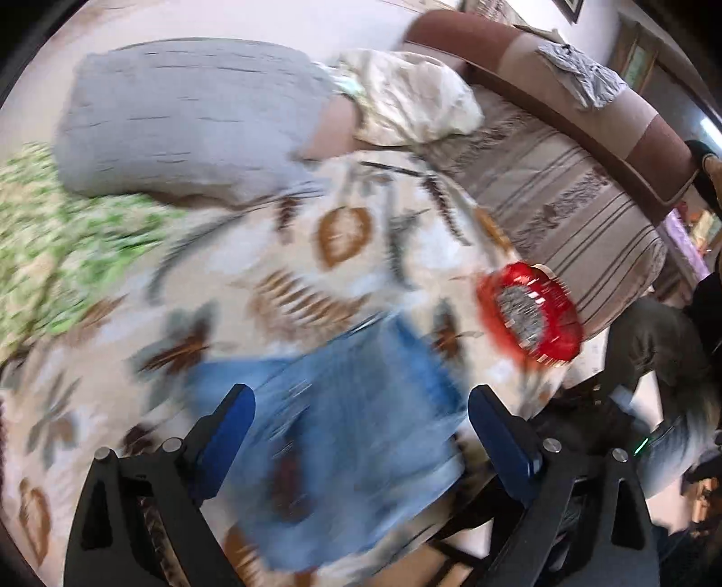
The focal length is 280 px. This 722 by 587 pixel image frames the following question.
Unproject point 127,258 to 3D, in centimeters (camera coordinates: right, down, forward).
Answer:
(-39.8, -8.8, 34.5)

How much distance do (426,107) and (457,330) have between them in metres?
0.601

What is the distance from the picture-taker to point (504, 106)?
0.538 metres

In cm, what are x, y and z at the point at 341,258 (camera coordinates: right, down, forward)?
(-2.9, -8.3, 44.0)

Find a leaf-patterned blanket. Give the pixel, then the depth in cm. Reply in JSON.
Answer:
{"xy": [289, 253], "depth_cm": 42.3}

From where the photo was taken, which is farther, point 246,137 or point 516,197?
point 516,197

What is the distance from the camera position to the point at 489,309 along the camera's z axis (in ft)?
1.411

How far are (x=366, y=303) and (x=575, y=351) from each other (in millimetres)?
375

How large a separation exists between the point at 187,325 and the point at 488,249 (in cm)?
53.4

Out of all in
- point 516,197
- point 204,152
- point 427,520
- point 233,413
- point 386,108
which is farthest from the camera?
point 386,108

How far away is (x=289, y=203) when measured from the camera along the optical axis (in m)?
0.482

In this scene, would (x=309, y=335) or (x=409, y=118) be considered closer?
(x=309, y=335)

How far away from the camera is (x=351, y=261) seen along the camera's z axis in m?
0.440

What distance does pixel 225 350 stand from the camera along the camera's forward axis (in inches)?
12.47

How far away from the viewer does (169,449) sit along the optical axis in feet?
0.200

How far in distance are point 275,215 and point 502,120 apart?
63.3 centimetres

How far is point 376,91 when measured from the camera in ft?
1.847

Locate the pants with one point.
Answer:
(343, 420)

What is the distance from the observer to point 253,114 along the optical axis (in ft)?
1.240
